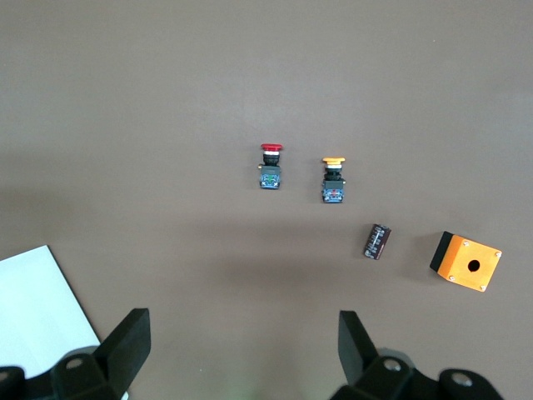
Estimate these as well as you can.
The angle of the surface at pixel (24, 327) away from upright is 1°.
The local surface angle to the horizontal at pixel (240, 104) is 0°.
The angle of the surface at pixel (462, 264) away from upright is 88°.
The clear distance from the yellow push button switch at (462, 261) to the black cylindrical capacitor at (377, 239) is 10.0cm.
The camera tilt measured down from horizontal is 81°.
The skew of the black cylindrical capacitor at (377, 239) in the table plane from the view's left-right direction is 68°.
